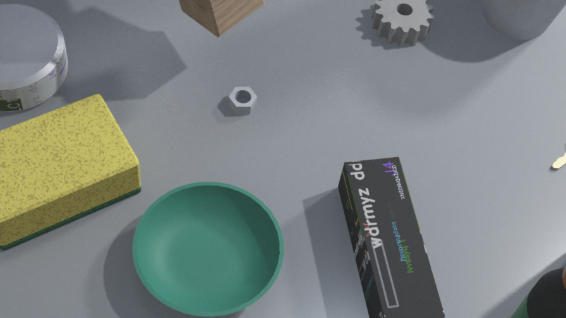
- how far between the bowl at [208, 248] and the nut at [244, 94]
- 0.139m
- how far between the gear at [402, 20] and the surface at [110, 143]
- 0.270m
- how far between the surface at [283, 240] and the surface at [467, 298]
- 0.137m
- how far between the surface at [33, 124] and the surface at [208, 266]
- 0.159m
- how far between the surface at [193, 281] and the surface at [175, 157]
- 0.105m
- depth of the gear at [402, 20]
- 0.752m
